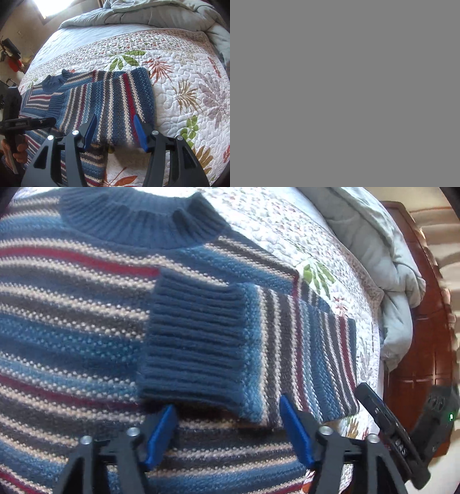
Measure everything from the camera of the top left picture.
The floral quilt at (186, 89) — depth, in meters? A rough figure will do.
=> ~0.17 m
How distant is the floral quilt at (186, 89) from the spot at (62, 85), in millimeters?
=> ~381 mm
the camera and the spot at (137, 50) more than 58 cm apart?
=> no
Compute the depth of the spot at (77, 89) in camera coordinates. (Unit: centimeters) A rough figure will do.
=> ~22 cm
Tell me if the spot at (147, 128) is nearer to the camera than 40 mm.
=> no
